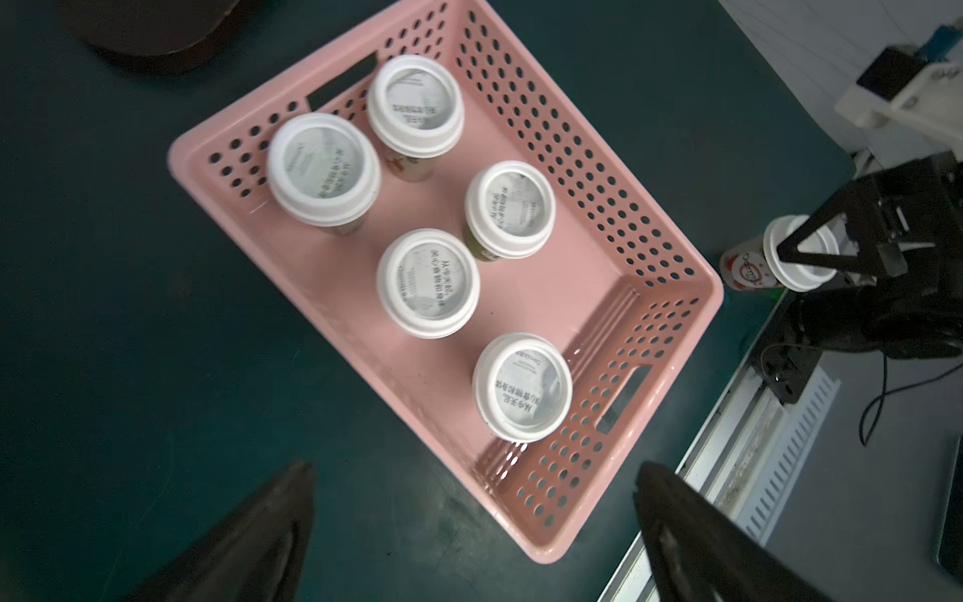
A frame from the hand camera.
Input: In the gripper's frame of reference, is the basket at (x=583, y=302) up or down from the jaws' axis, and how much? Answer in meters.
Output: 0.074 meters down
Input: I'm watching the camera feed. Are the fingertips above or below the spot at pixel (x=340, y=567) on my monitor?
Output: above
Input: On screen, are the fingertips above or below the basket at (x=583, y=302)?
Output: below
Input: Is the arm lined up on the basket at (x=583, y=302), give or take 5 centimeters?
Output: no
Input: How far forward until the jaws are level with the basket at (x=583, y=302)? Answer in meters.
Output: about 0.235 meters
